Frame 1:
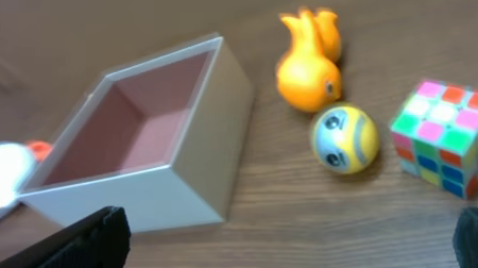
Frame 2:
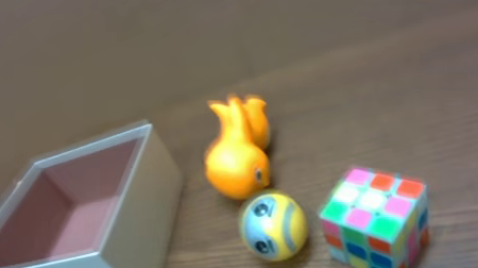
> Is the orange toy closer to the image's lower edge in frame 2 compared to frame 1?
yes
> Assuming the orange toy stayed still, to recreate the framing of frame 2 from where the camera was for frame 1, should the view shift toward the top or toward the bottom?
toward the top
